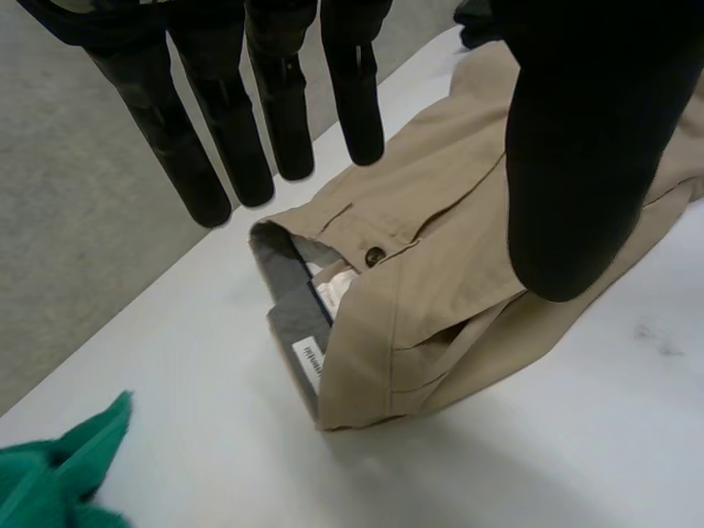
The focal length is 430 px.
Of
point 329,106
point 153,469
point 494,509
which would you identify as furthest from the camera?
point 329,106

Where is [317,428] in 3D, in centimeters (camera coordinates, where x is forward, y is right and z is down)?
(28.4, -2.4, 10.6)

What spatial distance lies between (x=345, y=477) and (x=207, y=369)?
0.208 meters

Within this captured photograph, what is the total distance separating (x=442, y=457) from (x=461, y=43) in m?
0.775

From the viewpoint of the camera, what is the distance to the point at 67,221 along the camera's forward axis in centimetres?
61.3

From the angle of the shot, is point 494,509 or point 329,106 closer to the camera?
point 494,509

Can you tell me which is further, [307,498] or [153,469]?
[153,469]

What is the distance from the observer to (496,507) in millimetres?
201

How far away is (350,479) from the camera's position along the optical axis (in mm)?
244

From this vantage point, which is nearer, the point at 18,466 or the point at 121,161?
the point at 18,466

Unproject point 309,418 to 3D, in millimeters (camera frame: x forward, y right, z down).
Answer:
(294, -30, 103)

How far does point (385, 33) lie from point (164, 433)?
0.858 m

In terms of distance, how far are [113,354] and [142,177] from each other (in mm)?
276

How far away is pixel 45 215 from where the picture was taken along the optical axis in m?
0.594

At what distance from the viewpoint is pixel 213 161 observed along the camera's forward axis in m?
0.731

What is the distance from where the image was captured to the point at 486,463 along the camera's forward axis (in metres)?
0.218

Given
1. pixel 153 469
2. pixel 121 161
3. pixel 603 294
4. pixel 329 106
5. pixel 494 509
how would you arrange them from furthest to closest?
pixel 329 106, pixel 121 161, pixel 153 469, pixel 603 294, pixel 494 509

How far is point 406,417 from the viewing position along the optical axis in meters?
0.259

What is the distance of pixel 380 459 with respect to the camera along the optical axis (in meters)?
0.244

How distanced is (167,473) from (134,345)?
10.04 inches

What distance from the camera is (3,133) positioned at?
1.780ft

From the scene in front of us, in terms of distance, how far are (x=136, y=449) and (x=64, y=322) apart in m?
0.370

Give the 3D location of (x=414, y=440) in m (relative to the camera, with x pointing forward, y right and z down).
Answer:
(0.244, 0.035, 0.098)
